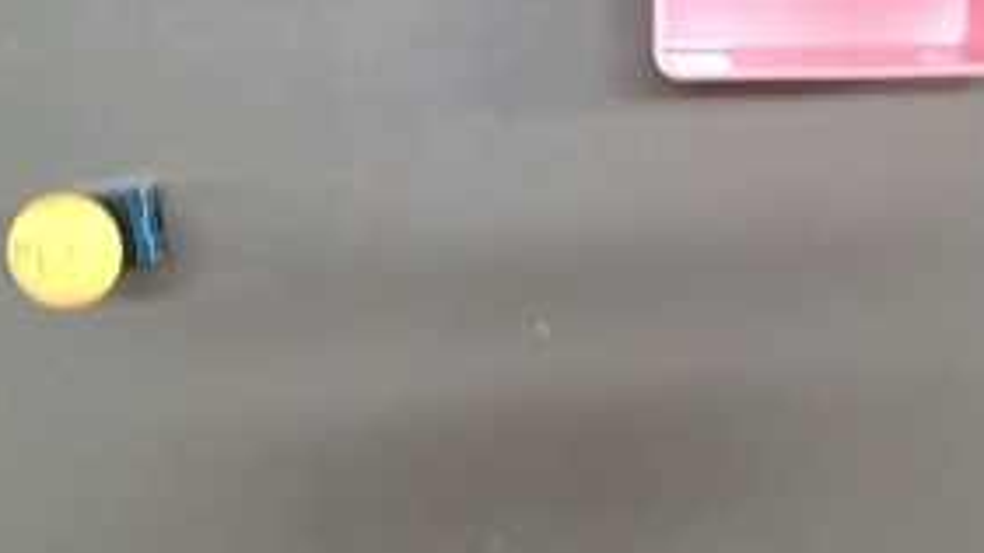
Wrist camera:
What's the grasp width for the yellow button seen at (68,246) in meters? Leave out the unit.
0.039
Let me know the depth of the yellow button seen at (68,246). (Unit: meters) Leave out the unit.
0.461
